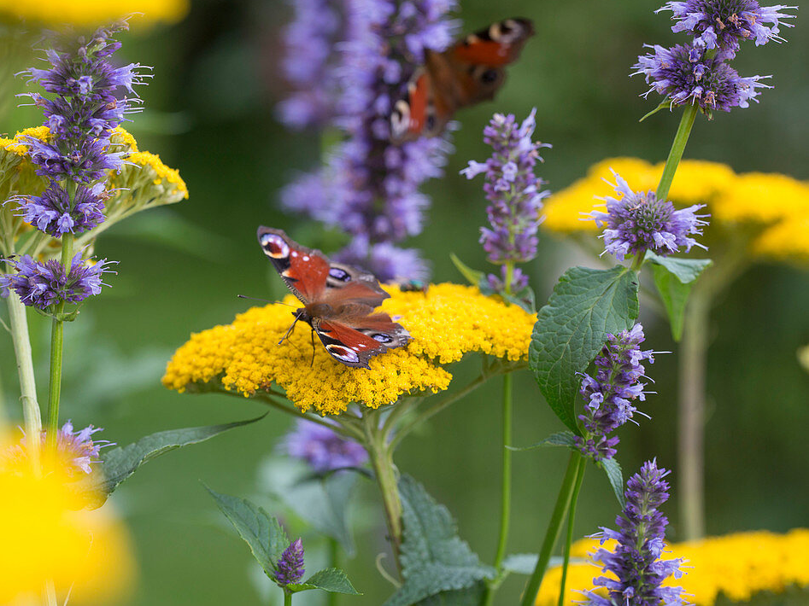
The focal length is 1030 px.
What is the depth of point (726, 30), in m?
0.268
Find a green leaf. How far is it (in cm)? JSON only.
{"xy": [579, 331], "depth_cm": 26.8}
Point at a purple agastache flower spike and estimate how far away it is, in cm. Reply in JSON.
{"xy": [78, 130], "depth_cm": 26.4}
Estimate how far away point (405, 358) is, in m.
0.292
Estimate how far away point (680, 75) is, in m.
0.277
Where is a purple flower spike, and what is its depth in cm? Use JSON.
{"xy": [511, 189], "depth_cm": 32.7}
